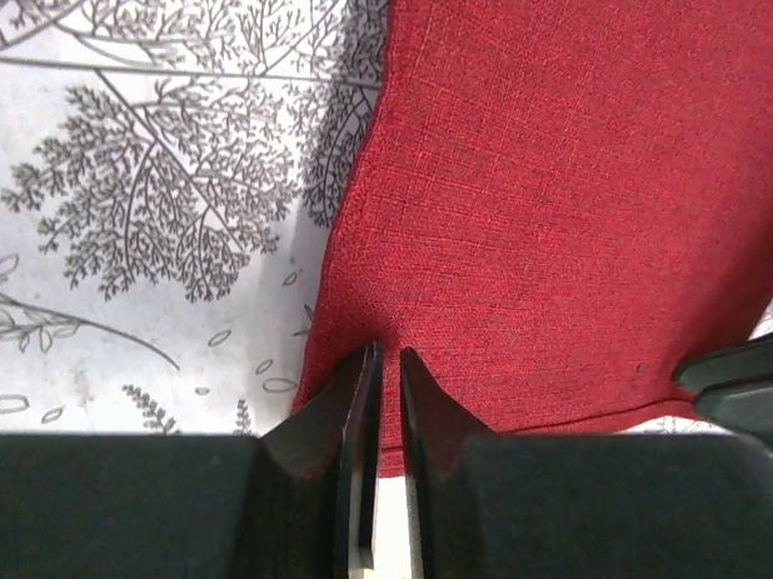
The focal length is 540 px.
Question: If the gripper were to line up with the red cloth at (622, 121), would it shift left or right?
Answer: right

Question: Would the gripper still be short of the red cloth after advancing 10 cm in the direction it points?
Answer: No

